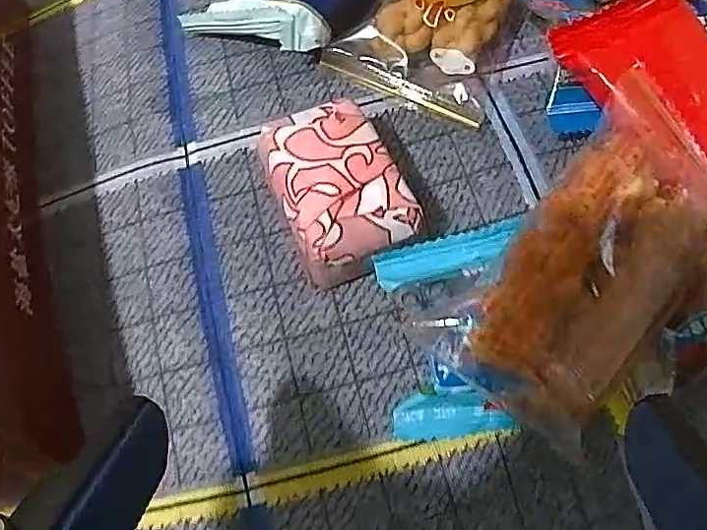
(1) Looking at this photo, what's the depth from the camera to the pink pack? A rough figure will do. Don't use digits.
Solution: one hundred fifty-eight millimetres
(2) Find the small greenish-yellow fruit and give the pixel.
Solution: small greenish-yellow fruit not visible
